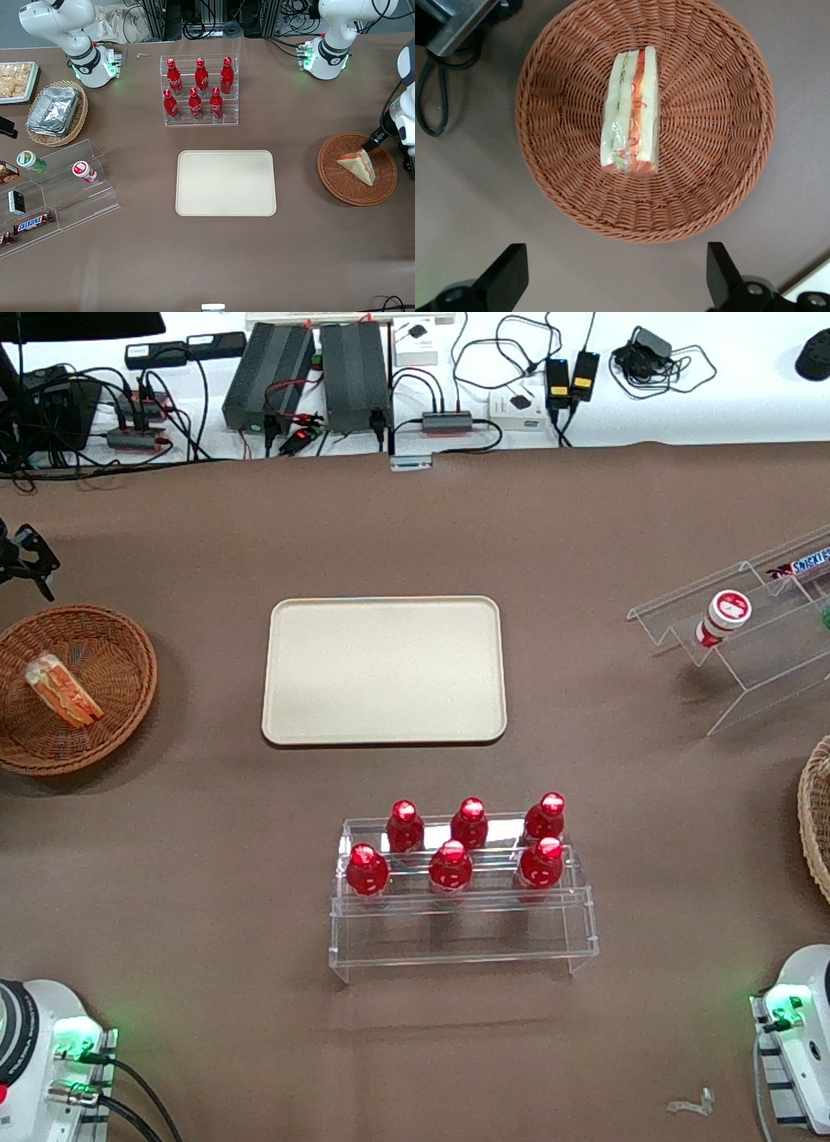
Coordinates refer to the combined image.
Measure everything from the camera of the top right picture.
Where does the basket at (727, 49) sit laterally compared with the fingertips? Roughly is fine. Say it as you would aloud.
Nine centimetres right.

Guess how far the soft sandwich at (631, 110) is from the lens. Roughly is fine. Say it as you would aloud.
Thirty centimetres.

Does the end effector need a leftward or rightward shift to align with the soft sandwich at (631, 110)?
Left.

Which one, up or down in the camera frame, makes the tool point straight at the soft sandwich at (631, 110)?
Up.

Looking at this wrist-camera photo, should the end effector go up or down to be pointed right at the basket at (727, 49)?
Up.

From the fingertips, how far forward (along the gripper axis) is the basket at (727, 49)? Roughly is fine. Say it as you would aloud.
Twenty centimetres.

